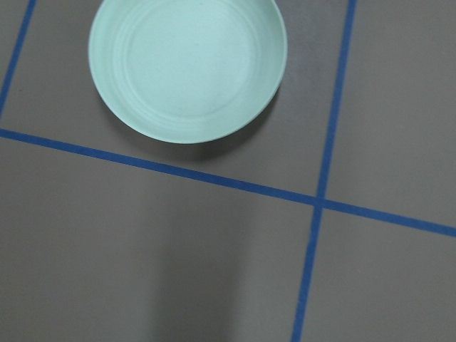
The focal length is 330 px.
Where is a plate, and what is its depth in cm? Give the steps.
Location: (186, 70)
Edges: (90, 71), (283, 71)
Apparent span = 283 - 90 = 193 px
Real span ≈ 21.6 cm
Distance from the camera = focal length × real span / apparent span = 330 × 21.6 / 193 = 36.9 cm
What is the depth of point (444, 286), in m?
0.36
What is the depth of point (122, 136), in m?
0.40
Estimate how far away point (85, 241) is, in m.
0.38
